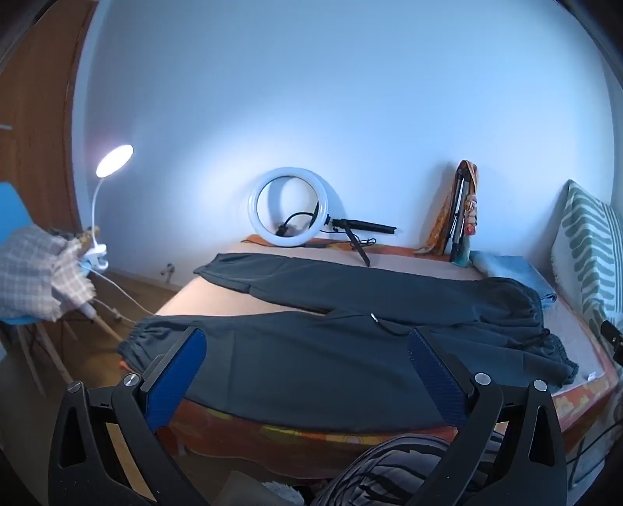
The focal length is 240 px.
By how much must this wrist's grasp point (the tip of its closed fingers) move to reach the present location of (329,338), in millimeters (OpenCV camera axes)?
(34, 93, 241)

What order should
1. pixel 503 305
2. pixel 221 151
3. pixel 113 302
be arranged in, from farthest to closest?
pixel 113 302 > pixel 221 151 > pixel 503 305

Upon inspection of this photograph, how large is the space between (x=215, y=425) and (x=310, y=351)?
0.184 m

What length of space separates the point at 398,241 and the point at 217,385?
0.681 m

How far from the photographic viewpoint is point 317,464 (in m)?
0.239

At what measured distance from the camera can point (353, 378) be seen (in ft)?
0.994

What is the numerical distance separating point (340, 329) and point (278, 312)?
0.121 meters

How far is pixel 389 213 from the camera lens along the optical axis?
72.8 cm

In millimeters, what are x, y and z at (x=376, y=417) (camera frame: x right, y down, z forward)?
(86, 200, 247)

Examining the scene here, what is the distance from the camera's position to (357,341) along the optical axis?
367mm

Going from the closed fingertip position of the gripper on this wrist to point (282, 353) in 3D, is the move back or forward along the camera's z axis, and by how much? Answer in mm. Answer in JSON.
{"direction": "forward", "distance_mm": 215}

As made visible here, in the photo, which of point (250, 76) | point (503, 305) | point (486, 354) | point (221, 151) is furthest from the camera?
point (221, 151)

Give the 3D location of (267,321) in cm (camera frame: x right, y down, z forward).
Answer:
(-7.3, 10.8, 40.8)

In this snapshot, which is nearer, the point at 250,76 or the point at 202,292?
the point at 202,292

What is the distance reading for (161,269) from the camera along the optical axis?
3.430 ft

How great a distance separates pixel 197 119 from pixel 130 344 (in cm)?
77.9

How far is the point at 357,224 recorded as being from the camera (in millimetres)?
726

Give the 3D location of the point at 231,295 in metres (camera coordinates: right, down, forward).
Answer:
(-0.167, 0.077, 0.500)

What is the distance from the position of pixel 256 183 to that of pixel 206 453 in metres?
0.769

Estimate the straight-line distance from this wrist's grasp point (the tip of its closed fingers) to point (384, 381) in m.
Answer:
0.240

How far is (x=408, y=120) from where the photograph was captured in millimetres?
589

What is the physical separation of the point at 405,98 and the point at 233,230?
2.471 feet

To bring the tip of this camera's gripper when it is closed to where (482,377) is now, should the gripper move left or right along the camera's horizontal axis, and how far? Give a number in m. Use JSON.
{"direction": "right", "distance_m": 0.061}

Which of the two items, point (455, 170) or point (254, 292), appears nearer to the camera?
point (254, 292)

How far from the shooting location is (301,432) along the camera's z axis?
23.8cm

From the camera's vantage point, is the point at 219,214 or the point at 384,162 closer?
the point at 384,162

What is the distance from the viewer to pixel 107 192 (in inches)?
36.78
